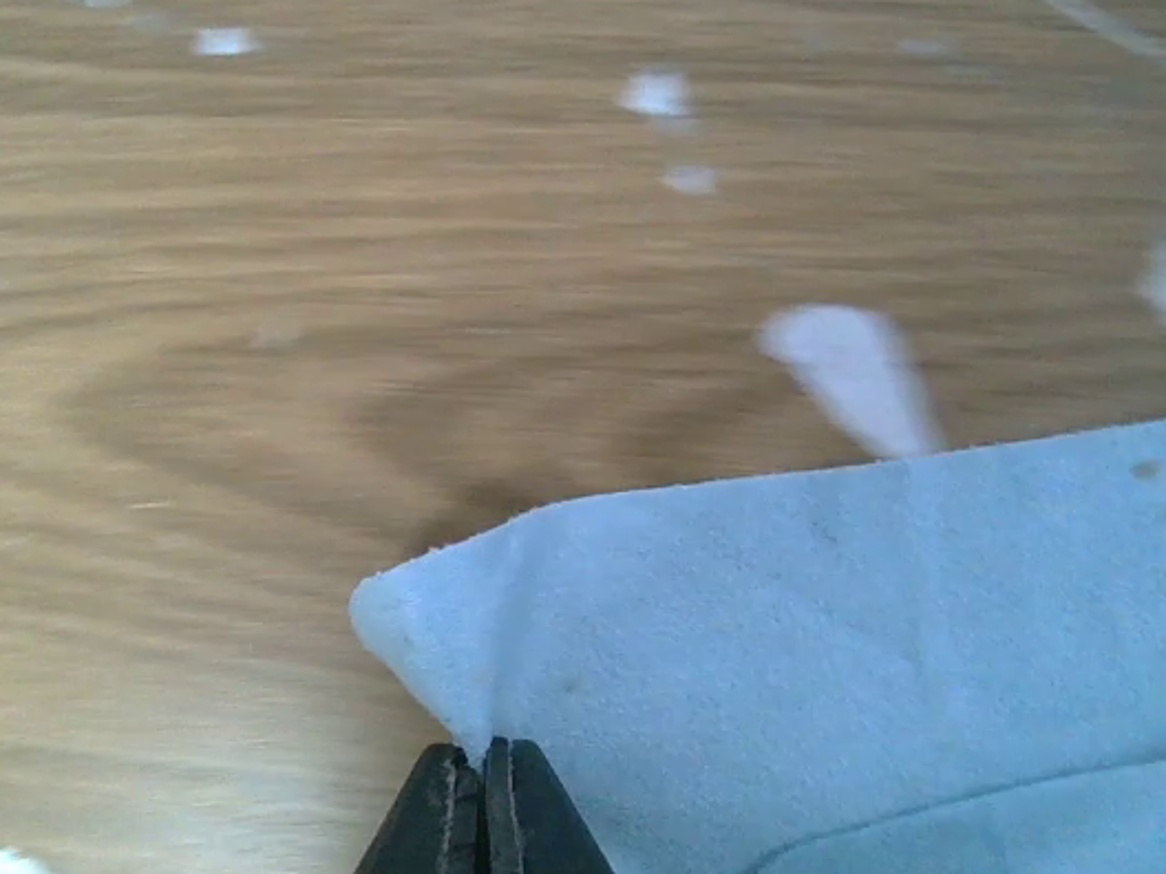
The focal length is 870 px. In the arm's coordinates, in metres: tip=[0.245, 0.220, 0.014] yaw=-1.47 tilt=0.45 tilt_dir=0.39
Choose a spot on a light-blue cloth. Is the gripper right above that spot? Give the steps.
Light-blue cloth: pixel (751, 667)
Spot straight below the gripper: (488, 777)
Error right in the image ≈ 0.029 m
Error up in the image ≈ 0.014 m
Image right, in the arm's axes = (cos(yaw), sin(yaw)) = (cos(-1.47), sin(-1.47)) = (0.101, -0.995)
Image up, in the arm's axes = (-sin(yaw), cos(yaw)) = (0.995, 0.101)
Move = error right × image right + error up × image up = 0.029 × (0.101, -0.995) + 0.014 × (0.995, 0.101) = (0.017, -0.027) m
New position = tip + move = (0.245, 0.220) + (0.017, -0.027) = (0.262, 0.193) m
Distance to move = √(0.017² + (-0.027)²) = 0.032 m
Lined up (within 0.02 m)? 0.032 ≥ 0.02, so no
